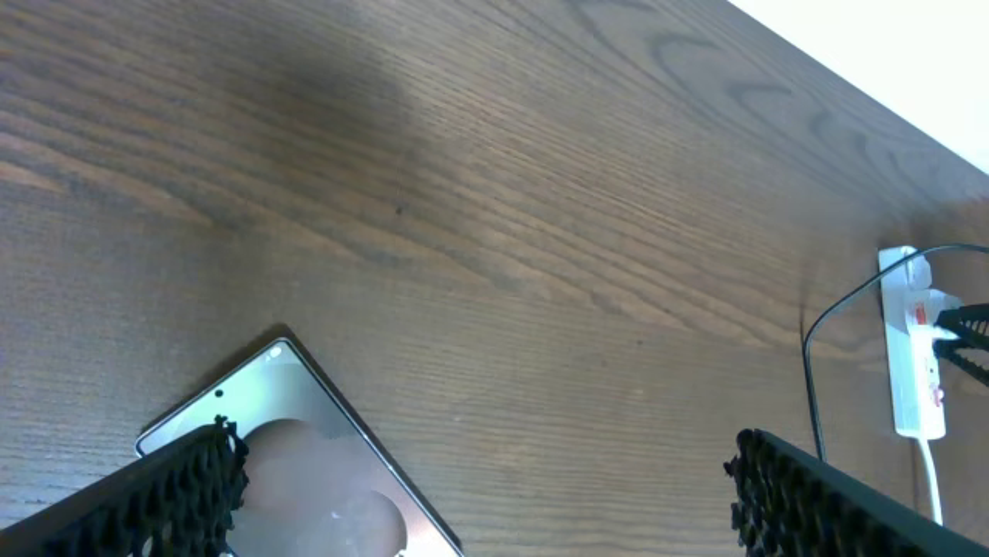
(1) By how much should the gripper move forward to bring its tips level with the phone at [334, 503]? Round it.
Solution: 10 cm
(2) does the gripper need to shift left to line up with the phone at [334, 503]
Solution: Yes
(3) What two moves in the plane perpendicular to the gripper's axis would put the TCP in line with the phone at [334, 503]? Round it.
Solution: Left 8 cm, down 14 cm
